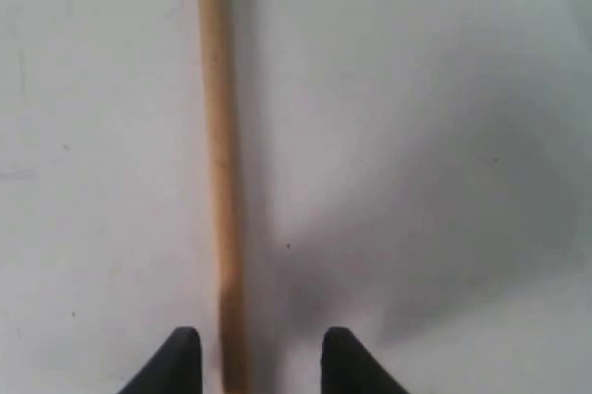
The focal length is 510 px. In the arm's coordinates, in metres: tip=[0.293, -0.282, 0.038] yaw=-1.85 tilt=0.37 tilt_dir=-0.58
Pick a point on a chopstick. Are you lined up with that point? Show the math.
Chopstick: at (218, 188)
Going straight down, the gripper lands at: (256, 350)
Error right in the picture ≈ -0.010 m
Error up in the picture ≈ 0.042 m
Picture right, in the arm's axes = (cos(yaw), sin(yaw)) = (cos(-1.85), sin(-1.85)) = (-0.276, -0.961)
Picture up, in the arm's axes = (-sin(yaw), cos(yaw)) = (0.961, -0.276)
Move = error right · picture right + error up · picture up = -0.010 · (-0.276, -0.961) + 0.042 · (0.961, -0.276) = (0.043, -0.002) m
Goal = tip + move = (0.293, -0.282) + (0.043, -0.002) = (0.336, -0.284) m
Length of the move = √(0.043² + (-0.002)²) = 0.043 m
Lined up (within 0.02 m)? 0.043 ≥ 0.02, so no
